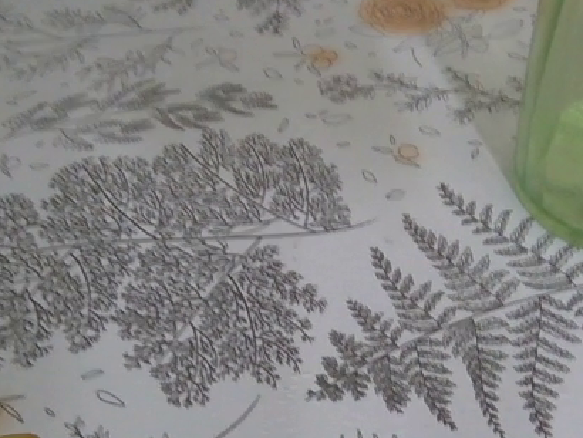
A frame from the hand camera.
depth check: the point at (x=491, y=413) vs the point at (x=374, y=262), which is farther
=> the point at (x=374, y=262)
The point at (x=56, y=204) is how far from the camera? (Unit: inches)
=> 7.9 inches
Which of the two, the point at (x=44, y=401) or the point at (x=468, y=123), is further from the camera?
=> the point at (x=468, y=123)
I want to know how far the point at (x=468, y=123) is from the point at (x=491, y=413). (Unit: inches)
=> 4.5 inches
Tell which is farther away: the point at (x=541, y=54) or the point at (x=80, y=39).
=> the point at (x=80, y=39)
